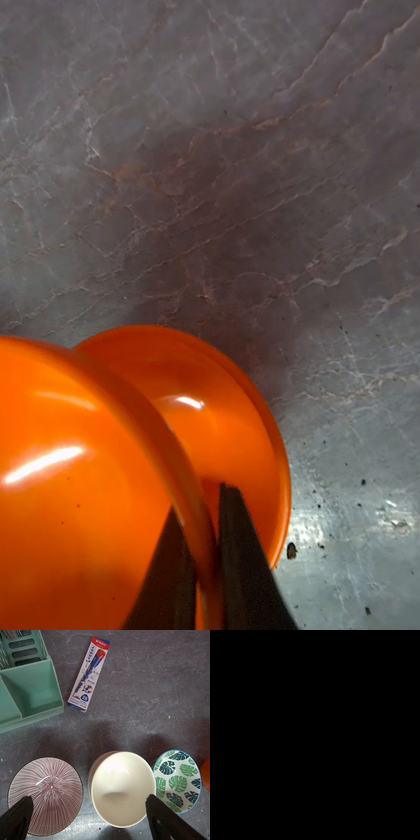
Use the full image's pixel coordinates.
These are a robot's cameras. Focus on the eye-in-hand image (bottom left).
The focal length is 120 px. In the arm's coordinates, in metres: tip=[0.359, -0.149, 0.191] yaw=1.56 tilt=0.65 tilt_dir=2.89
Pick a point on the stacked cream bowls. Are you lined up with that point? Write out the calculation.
Stacked cream bowls: at (120, 788)
Going straight down, the gripper lands at: (77, 776)
Gap right in the picture ≈ 0.092 m
Gap up in the picture ≈ -0.032 m
Picture right, in the arm's axes = (cos(yaw), sin(yaw)) = (cos(1.56), sin(1.56)) = (0.011, 1.000)
Picture up, in the arm's axes = (-sin(yaw), cos(yaw)) = (-1.000, 0.011)
Move = gap right * picture right + gap up * picture up = 0.092 * (0.011, 1.000) + (-0.032) * (-1.000, 0.011) = (0.033, 0.092) m
New position = tip + move = (0.359, -0.149) + (0.033, 0.092) = (0.392, -0.057) m
Distance to move = sqrt(0.033^2 + 0.092^2) = 0.098 m
Lined up (within 0.02 m)? 0.098 >= 0.02, so no
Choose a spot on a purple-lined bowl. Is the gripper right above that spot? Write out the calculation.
Purple-lined bowl: at (47, 793)
Going straight down, the gripper lands at: (77, 776)
Gap right in the picture ≈ -0.054 m
Gap up in the picture ≈ -0.036 m
Picture right, in the arm's axes = (cos(yaw), sin(yaw)) = (cos(1.56), sin(1.56)) = (0.011, 1.000)
Picture up, in the arm's axes = (-sin(yaw), cos(yaw)) = (-1.000, 0.011)
Move = gap right * picture right + gap up * picture up = -0.054 * (0.011, 1.000) + (-0.036) * (-1.000, 0.011) = (0.035, -0.054) m
New position = tip + move = (0.359, -0.149) + (0.035, -0.054) = (0.394, -0.203) m
Distance to move = sqrt(0.035^2 + (-0.054)^2) = 0.064 m
Lined up (within 0.02 m)? 0.064 >= 0.02, so no
